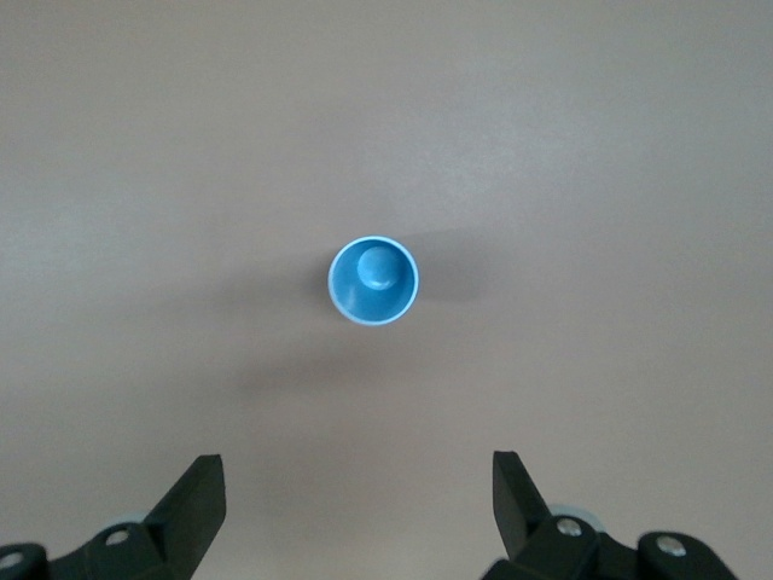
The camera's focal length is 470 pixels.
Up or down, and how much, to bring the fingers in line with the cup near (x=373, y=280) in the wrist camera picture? Up: 3.1 centimeters
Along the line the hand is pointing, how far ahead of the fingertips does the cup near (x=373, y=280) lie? 35.9 centimeters
